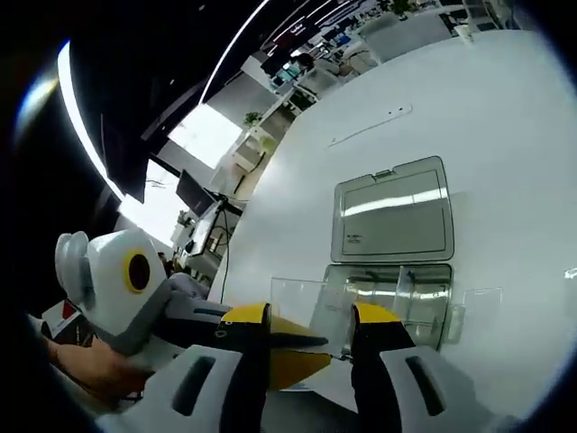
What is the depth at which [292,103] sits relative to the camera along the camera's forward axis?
3.27m

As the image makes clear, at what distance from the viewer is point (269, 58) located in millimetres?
2526

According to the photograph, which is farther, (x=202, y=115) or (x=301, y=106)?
(x=202, y=115)

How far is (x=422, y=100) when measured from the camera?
336 millimetres

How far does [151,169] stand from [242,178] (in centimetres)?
229.4

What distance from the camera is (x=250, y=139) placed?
4093mm

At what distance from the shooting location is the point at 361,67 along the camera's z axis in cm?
169.6

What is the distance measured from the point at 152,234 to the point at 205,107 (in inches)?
133.95

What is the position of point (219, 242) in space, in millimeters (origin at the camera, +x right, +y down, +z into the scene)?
(-1262, 341, 2648)

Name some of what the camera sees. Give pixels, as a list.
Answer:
- round white table [505,135]
- thin clear divider [302,302]

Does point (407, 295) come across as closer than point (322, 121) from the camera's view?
Yes

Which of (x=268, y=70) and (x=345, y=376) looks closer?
(x=345, y=376)

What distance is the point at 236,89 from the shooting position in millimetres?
4328

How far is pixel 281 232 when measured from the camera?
491mm

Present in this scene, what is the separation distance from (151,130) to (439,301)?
4411 millimetres

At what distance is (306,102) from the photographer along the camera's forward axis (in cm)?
335.1

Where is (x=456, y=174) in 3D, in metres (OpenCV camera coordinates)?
(0.228, -0.067, 0.210)

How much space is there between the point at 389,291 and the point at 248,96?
234.15 inches
